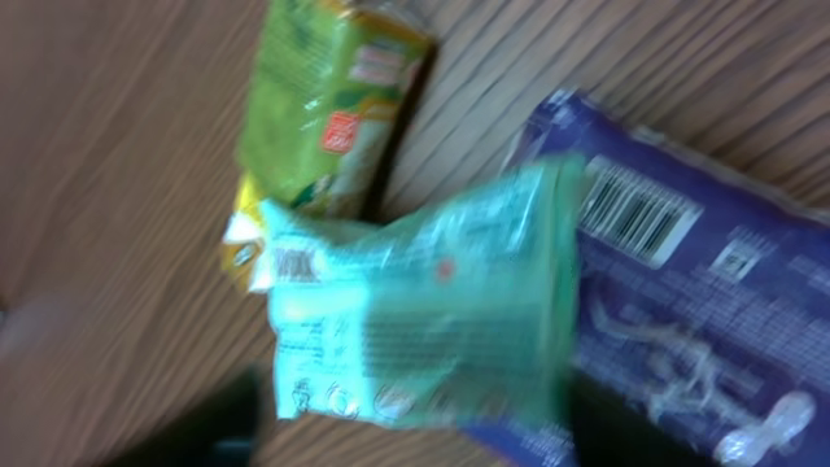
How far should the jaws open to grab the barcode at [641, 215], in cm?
2.8
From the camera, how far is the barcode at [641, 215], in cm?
12.1
